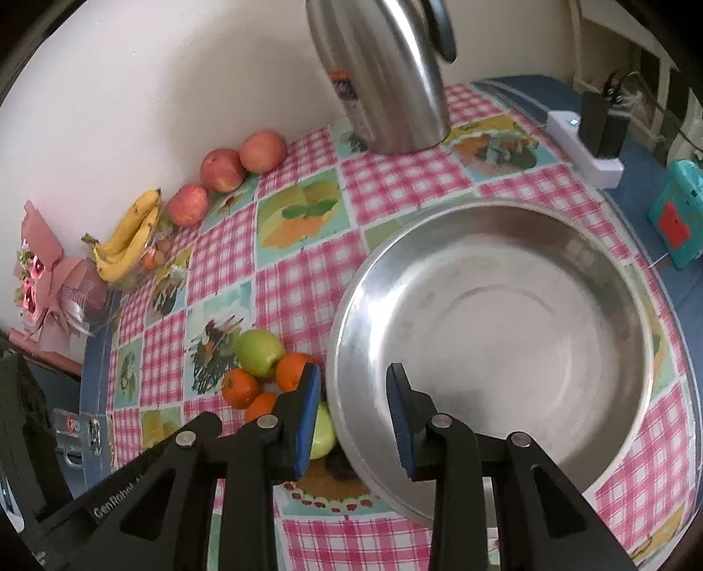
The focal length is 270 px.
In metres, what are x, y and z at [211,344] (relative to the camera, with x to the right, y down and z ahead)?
(-0.156, 0.047, 0.273)

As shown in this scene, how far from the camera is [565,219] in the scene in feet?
0.492

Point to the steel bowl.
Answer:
[615, 286]

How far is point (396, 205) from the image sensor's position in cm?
25.0

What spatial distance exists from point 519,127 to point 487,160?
95mm

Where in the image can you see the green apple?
(323, 433)

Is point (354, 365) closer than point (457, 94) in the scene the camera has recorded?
Yes

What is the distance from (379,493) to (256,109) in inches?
19.44

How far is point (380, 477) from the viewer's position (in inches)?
5.51

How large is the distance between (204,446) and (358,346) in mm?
137

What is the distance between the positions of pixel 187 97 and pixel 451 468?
50.7 centimetres

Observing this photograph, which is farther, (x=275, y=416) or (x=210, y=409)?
(x=210, y=409)

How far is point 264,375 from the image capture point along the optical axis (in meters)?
0.204

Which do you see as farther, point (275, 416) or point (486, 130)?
point (486, 130)

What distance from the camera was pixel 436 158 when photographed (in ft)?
0.851

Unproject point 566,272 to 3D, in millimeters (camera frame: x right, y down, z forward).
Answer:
(169, -24, 161)

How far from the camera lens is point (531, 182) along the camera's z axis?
20.5 centimetres

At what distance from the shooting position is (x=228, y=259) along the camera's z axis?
0.313 metres

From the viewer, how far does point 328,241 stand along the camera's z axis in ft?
0.867
